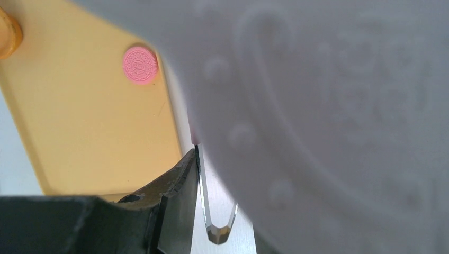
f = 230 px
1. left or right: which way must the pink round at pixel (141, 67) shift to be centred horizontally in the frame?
right
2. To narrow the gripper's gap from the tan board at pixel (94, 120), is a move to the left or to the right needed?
left
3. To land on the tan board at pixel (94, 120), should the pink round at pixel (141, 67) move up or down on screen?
down
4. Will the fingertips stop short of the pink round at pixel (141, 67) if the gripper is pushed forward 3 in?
Yes.
